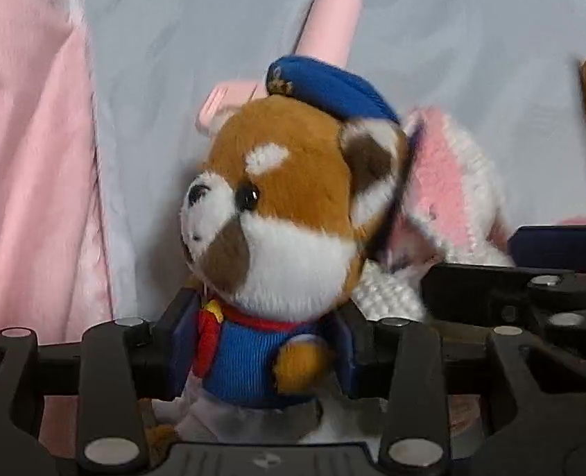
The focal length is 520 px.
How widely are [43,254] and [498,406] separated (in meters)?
0.157

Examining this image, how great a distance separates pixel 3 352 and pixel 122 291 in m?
0.113

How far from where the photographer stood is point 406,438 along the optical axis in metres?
0.067

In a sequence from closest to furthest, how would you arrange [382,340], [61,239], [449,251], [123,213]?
[382,340]
[449,251]
[61,239]
[123,213]

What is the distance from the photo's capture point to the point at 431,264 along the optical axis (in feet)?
0.518

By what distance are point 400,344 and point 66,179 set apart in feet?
0.490

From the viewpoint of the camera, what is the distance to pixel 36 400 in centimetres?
8.3

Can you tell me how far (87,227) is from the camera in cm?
19.2

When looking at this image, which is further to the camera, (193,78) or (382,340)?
(193,78)

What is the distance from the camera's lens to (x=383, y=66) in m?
0.278

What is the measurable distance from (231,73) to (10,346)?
19.4cm

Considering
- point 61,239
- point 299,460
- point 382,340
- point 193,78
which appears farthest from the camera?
point 193,78

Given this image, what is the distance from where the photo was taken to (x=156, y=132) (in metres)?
0.226

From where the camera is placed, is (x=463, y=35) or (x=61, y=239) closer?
(x=61, y=239)

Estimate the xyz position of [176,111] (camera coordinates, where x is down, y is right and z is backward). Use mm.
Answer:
(-59, -54, -232)

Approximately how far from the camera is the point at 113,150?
21.1cm

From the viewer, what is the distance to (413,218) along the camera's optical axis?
158 mm

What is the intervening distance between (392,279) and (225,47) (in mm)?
160

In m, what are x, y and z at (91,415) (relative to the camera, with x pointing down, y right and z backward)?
(0.027, -0.030, -0.070)

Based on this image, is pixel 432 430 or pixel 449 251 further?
pixel 449 251

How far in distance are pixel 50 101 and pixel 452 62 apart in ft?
0.756

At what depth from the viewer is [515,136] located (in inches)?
11.52

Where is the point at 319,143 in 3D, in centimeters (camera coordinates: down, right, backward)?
(-2.3, 0.6, -12.5)
